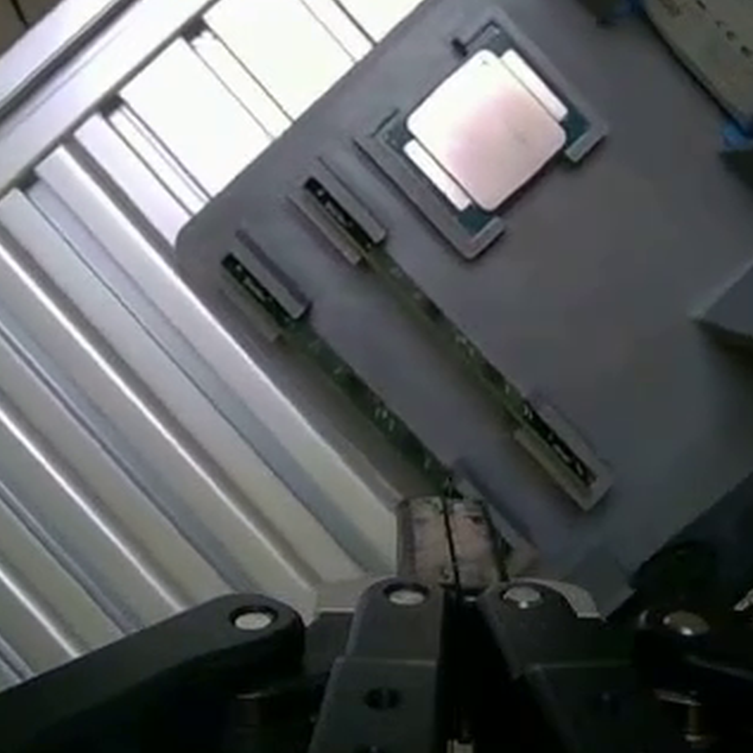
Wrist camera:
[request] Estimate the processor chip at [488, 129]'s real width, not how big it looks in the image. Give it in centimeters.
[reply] 4.8
